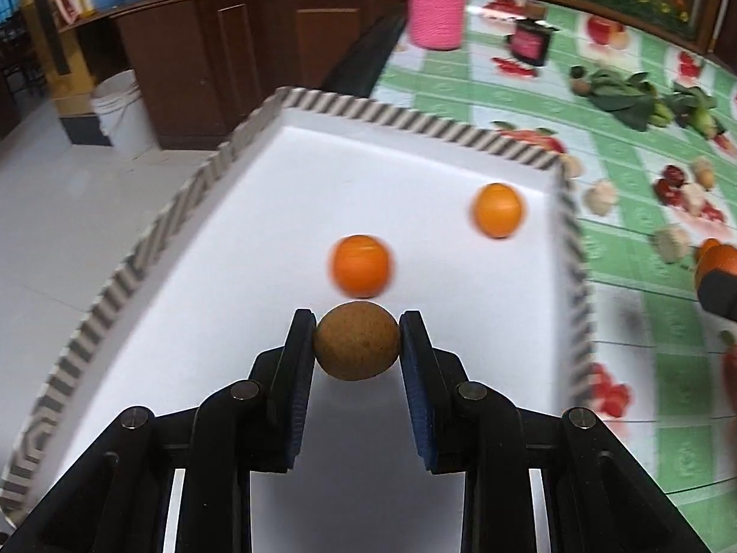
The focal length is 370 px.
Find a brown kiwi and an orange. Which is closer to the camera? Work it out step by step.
Brown kiwi: at (358, 336), depth ≈ 10.4 cm
Orange: at (361, 266), depth ≈ 17.9 cm
Compare the depths: 10.4 < 17.9
Closer: brown kiwi
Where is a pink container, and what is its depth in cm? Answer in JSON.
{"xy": [435, 4], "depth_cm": 39.8}
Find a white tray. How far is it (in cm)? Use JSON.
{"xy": [358, 531], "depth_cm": 11.7}
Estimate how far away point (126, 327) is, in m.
0.160
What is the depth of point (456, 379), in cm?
8.7
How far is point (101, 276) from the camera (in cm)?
109.3
